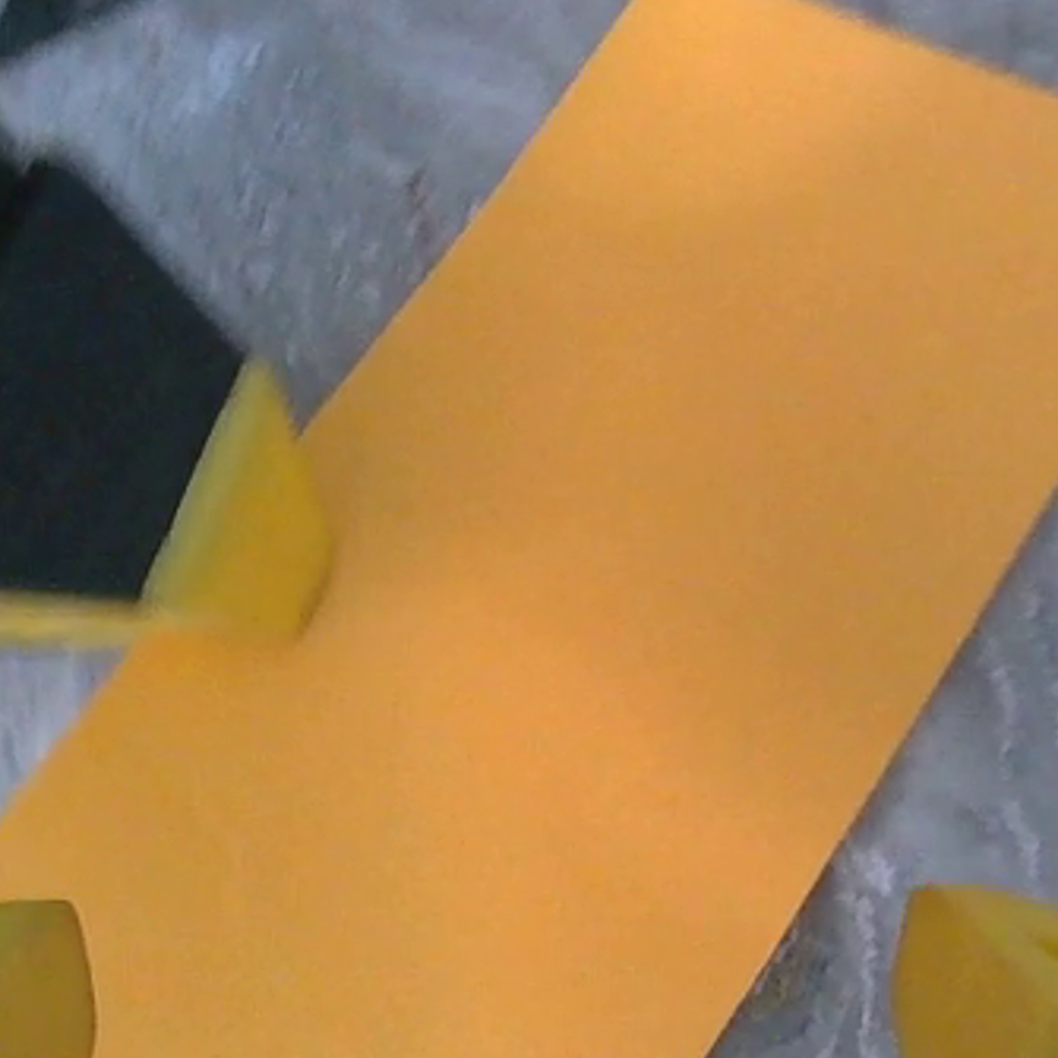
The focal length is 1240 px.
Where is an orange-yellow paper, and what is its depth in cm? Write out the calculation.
Position in the image: (431, 879)
Opposite edges: (319, 418), (876, 772)
Size in the image = sqrt((876 - 319)^2 + (772 - 418)^2) = 660 px
Actual size: about 10.4 cm
Depth = focal length * actual size / size in the image = 1240 * 10.4 / 660 = 19.5 cm
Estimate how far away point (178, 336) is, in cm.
15.3
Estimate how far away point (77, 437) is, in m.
0.143
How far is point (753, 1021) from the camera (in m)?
0.175
